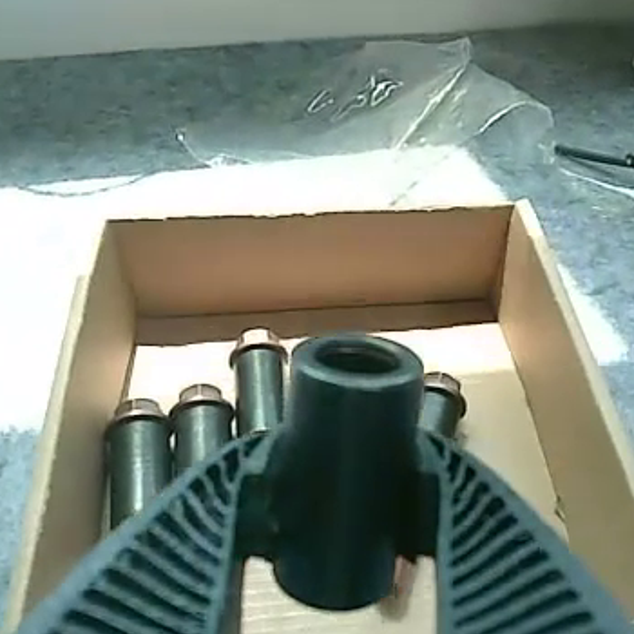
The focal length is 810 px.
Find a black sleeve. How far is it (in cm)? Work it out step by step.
Position in the image: (339, 404)
Edge pixels: (330, 609), (355, 333)
Apparent size = sqrt((355 - 330)**2 + (609 - 333)**2) = 277 px
True size ~ 4.0 cm
Depth = focal length * true size / apparent size = 810 * 4.0 / 277 = 11.7 cm
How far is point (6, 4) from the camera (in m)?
0.426
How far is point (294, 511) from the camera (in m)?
0.114
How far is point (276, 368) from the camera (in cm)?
27.4
